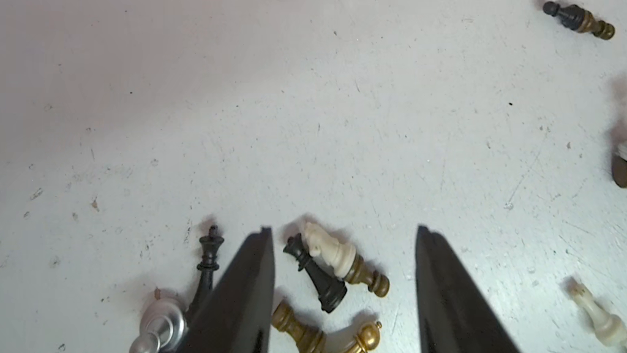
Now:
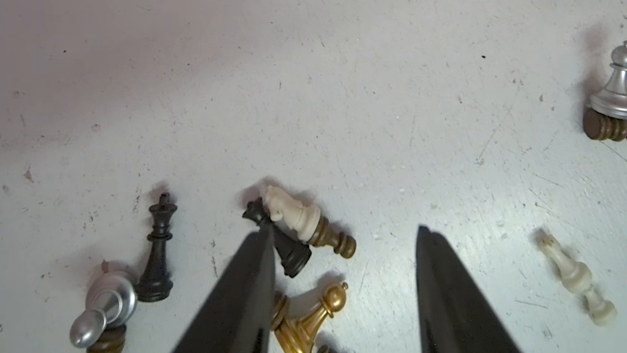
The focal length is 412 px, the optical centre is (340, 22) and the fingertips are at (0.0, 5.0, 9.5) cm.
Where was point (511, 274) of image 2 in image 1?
[543, 322]
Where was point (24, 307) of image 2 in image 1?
[85, 328]
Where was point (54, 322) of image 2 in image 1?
[110, 344]
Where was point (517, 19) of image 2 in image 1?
[542, 68]
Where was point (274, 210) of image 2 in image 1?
[313, 246]
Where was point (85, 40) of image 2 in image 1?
[148, 82]
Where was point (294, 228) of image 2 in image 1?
[331, 265]
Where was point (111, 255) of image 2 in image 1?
[163, 283]
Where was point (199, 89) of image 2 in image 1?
[246, 129]
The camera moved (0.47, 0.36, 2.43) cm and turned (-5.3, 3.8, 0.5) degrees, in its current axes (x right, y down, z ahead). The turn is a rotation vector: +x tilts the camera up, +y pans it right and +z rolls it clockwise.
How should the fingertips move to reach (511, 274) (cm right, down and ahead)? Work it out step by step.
Match in image 1: (543, 322)
Lens distortion: small, but non-square pixels can throw off triangulation
Depth by eye: about 24.5 cm
Right of the camera: about 10.2 cm
Down from the camera: about 14.0 cm
Offset = (right, down, depth) - fingertips = (10.2, 14.0, 24.5) - (0.0, 5.0, 9.5) = (10.2, 9.0, 15.0) cm
Would the fingertips close on that exact spot? no
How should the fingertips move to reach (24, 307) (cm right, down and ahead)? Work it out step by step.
Match in image 1: (85, 328)
Lens distortion: small
With the camera's turn undone = (85, 328) rotated by (5.3, -3.8, -0.5) degrees = (66, 286)
Disparity in x = 66 - 24 = 42 px
Pixels from centre = 66 - 340 = -274 px
Depth = (focal length * move right - pixels from centre * move ahead) / disparity = (412 * 0.47 - (-274) * 2.43) / 42 = (193.64 - (-665.82)) / 42 = 859.46 / 42 = 20.5 cm
Right of the camera: about -15.8 cm
Down from the camera: about 13.3 cm
Offset = (right, down, depth) - fingertips = (-15.8, 13.3, 20.5) - (0.0, 5.0, 9.5) = (-15.8, 8.3, 11.0) cm
Would the fingertips close on that exact spot? no
